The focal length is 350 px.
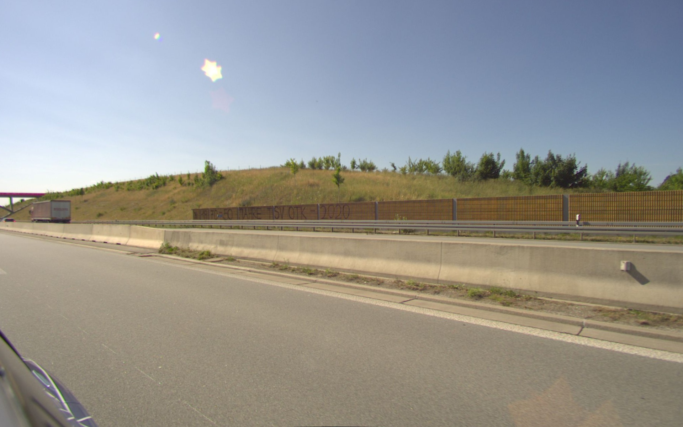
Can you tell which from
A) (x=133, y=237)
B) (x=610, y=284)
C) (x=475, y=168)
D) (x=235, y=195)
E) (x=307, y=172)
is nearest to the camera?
(x=610, y=284)

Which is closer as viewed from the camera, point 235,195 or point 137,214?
point 235,195

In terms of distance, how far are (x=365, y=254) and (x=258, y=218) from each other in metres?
28.8

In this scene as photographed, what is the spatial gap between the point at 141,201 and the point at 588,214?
83029 millimetres

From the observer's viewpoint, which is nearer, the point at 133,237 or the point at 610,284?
the point at 610,284

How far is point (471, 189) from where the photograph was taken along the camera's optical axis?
38.7 m

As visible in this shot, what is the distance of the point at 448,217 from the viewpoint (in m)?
22.8

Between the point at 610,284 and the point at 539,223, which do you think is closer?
the point at 610,284

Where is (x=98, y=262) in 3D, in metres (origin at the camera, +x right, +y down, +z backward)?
(-7.82, 1.60, -11.65)

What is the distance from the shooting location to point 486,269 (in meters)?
6.50

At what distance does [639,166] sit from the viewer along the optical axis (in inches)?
1275

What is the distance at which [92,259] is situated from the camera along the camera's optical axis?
483 inches

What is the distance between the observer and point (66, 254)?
1427cm

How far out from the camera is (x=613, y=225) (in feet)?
56.9

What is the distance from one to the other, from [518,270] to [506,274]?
0.21 metres

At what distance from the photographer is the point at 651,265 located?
5.09m

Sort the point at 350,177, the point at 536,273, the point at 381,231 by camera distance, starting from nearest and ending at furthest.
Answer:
the point at 536,273, the point at 381,231, the point at 350,177

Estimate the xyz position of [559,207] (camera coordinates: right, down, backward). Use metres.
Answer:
(11.83, -0.25, -18.81)

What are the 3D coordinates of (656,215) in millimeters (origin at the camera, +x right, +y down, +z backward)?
(14711, 163, -16299)

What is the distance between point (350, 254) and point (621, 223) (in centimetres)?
1446

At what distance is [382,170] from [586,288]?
55800 millimetres

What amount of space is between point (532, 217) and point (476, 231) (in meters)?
3.24

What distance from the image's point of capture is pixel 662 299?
4.93 meters
